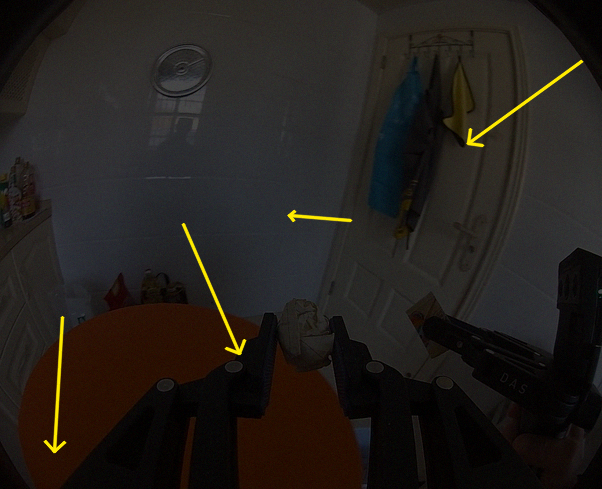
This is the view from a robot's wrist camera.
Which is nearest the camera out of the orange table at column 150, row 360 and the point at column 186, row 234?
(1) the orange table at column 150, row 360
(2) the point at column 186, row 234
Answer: (1)
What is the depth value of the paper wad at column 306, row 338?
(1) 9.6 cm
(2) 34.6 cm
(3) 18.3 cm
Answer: (1)
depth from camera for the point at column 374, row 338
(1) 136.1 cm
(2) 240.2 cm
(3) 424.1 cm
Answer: (1)
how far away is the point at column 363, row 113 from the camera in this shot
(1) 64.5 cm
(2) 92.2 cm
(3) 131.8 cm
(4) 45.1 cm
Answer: (3)
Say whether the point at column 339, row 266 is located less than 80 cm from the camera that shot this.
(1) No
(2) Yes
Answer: (1)
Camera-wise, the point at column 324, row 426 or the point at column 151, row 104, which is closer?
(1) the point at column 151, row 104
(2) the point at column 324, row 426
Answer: (2)
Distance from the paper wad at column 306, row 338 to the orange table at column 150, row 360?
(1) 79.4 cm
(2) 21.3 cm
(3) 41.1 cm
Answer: (3)
